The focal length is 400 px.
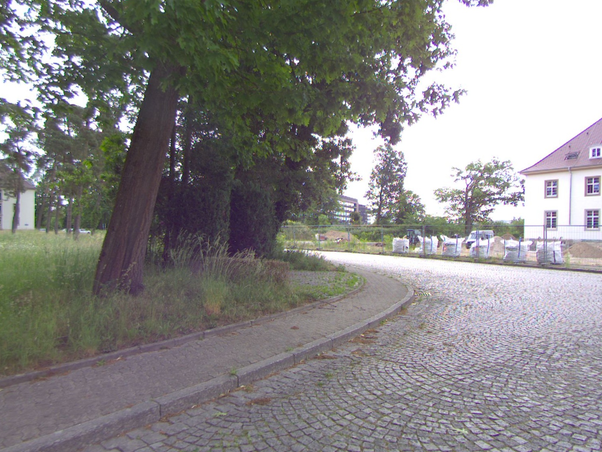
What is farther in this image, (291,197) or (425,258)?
(291,197)

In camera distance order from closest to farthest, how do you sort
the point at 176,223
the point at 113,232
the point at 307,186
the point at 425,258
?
the point at 113,232
the point at 176,223
the point at 307,186
the point at 425,258

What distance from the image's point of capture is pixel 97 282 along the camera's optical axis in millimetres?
6269

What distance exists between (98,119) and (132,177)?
1.81 metres

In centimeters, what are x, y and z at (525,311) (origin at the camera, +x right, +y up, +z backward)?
(429, -158, -786)

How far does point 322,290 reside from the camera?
30.2 feet

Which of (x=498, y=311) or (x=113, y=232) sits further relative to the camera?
(x=498, y=311)

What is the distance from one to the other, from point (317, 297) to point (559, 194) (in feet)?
176

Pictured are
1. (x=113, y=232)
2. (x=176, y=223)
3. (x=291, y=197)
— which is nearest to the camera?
(x=113, y=232)

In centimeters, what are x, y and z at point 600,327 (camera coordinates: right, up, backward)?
(486, -159, -675)

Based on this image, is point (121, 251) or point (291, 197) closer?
point (121, 251)

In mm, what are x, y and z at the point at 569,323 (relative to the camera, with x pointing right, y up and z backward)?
(4474, -1564, -6896)

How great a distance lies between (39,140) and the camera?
5350 centimetres

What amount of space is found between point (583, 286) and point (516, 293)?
10.4 ft

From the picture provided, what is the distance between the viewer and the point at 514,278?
44.1 ft

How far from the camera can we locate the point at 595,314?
7.60m

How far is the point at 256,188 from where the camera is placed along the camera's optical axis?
14.4m

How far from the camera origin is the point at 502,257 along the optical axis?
22.3 meters

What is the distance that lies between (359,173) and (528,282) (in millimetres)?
10805

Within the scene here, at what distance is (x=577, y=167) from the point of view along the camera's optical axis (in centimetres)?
4998

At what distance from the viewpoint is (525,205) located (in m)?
54.4

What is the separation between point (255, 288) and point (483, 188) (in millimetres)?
83652

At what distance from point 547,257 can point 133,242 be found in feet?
71.1
